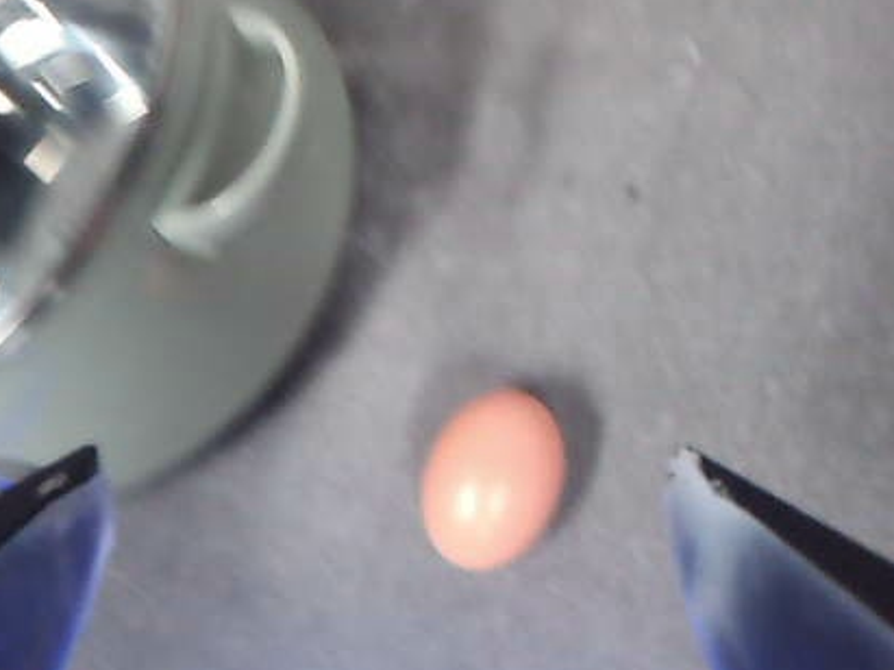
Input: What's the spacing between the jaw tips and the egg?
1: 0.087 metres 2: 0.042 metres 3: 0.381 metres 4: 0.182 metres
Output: 4
